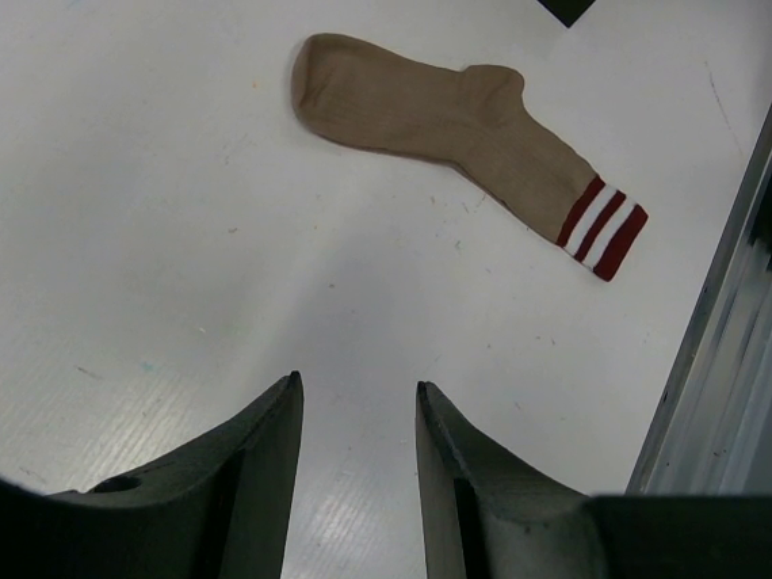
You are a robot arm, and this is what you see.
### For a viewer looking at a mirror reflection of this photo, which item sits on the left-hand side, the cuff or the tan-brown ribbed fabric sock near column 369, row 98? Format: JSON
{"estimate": "the cuff"}

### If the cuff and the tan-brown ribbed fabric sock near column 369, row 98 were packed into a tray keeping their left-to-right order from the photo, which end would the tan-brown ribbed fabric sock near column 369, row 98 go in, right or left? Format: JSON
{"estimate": "left"}

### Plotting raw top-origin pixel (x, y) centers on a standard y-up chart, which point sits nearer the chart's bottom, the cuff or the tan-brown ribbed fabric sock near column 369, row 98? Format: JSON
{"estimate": "the tan-brown ribbed fabric sock"}

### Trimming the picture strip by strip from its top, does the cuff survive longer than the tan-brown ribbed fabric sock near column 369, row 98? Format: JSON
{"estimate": "yes"}

